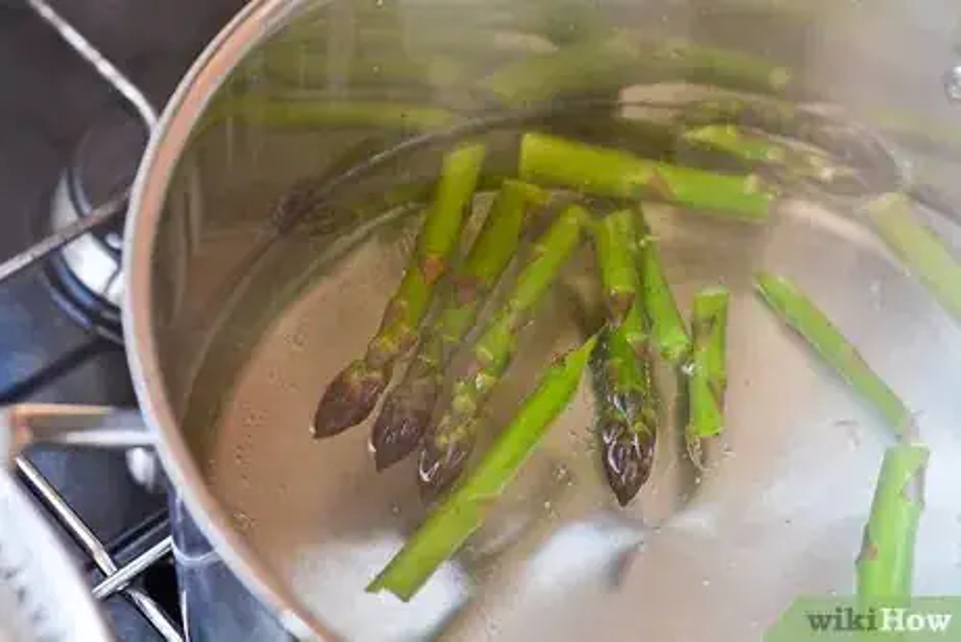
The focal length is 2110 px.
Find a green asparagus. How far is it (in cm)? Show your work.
Pixel: (406, 300)
Edges: (331, 436), (481, 147)
Size in pixels = √((481 - 331)² + (436 - 147)²) = 326 px
True size ≈ 7.0 cm
Distance = focal length · true size / size in pixels = 2110 · 7.0 / 326 = 45.3 cm
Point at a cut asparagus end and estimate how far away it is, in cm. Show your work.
Pixel: (483, 482)
Edges: (393, 592), (594, 339)
Size in pixels = √((594 - 393)² + (592 - 339)²) = 323 px
True size ≈ 6.5 cm
Distance = focal length · true size / size in pixels = 2110 · 6.5 / 323 = 42.5 cm
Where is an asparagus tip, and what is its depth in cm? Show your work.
Pixel: (402, 423)
Edges: (377, 469), (425, 383)
Size in pixels = √((425 - 377)² + (469 - 383)²) = 98 px
True size ≈ 2.0 cm
Distance = focal length · true size / size in pixels = 2110 · 2.0 / 98 = 43.1 cm
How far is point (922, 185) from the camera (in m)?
0.50
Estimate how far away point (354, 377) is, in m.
0.45
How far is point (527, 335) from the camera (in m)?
0.46
